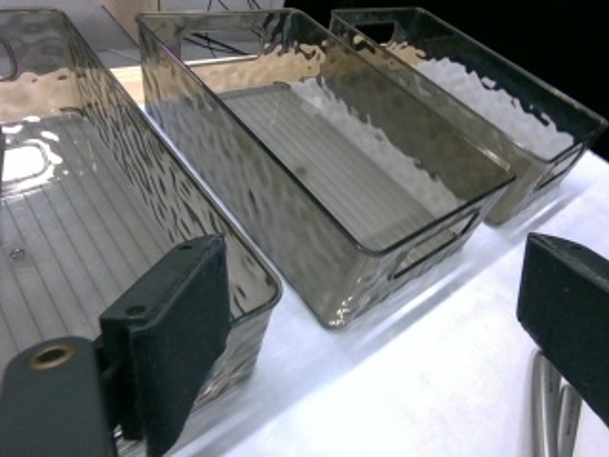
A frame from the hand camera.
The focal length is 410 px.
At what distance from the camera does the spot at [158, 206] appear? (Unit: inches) I'd estimate 10.3 inches.
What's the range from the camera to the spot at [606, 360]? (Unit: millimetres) Around 70 millimetres.
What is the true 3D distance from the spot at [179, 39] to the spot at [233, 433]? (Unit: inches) Around 11.7 inches.
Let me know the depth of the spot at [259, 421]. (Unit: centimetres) Depth: 20.8 centimetres.
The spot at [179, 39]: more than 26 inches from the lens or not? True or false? False.
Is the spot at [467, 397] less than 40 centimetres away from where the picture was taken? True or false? True.
